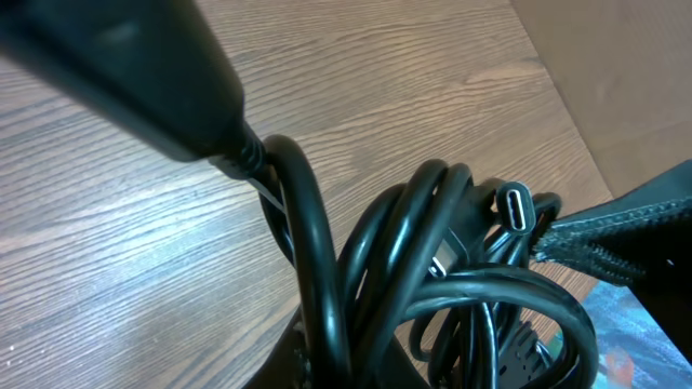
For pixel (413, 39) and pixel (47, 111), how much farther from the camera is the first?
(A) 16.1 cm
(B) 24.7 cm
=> (B) 24.7 cm
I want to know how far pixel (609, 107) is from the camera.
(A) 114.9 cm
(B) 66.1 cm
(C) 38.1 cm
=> (B) 66.1 cm
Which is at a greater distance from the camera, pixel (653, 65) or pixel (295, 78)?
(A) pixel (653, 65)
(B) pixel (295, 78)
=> (A) pixel (653, 65)
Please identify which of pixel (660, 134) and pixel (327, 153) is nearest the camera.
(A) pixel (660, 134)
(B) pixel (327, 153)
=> (B) pixel (327, 153)
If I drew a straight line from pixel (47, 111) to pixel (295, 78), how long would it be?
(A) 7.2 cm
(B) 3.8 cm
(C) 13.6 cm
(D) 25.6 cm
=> (D) 25.6 cm
